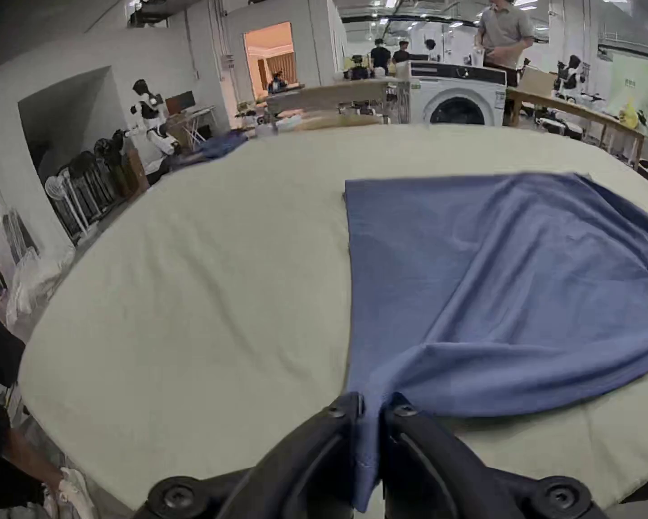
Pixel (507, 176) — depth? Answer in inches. Roughly 14.4 in.
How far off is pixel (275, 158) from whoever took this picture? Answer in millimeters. Close to 694 mm.
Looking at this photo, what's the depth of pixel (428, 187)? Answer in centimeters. About 37.6 cm.
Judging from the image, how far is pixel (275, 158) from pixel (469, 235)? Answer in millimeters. That's roughly 578 mm.
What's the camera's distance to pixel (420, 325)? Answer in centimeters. The camera is 21.2 cm from pixel (420, 325).
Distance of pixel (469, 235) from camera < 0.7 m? Yes
